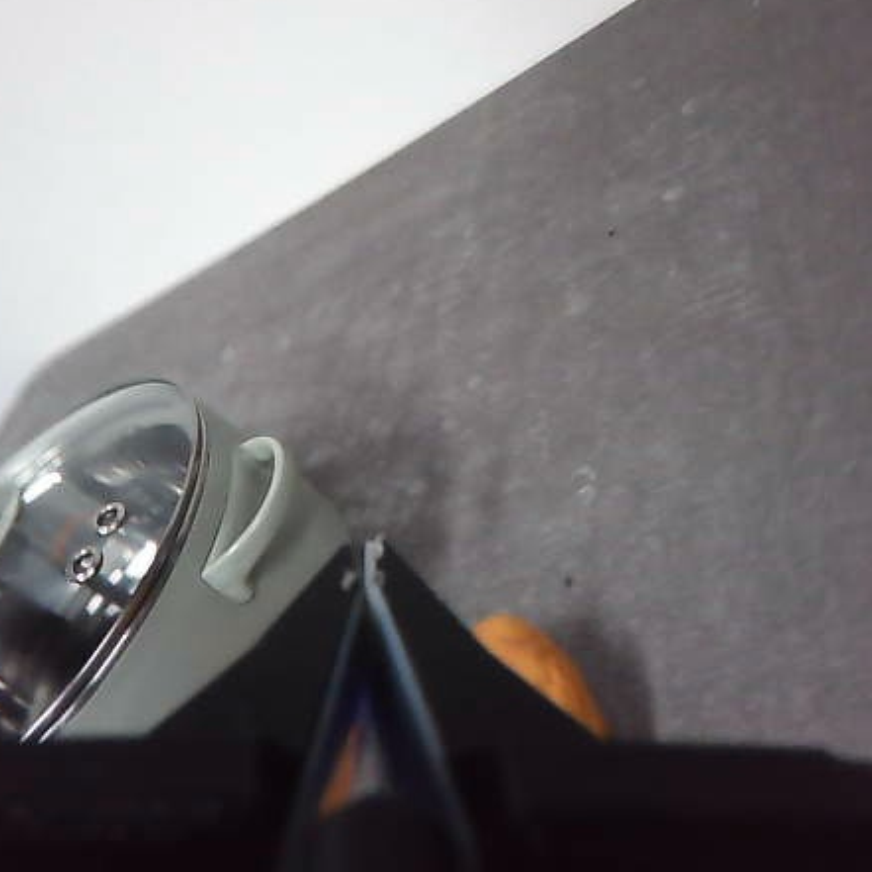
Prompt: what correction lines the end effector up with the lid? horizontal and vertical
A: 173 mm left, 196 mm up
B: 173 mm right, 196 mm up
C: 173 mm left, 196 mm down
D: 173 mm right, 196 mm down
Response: C

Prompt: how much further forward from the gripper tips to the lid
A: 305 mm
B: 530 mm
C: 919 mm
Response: A

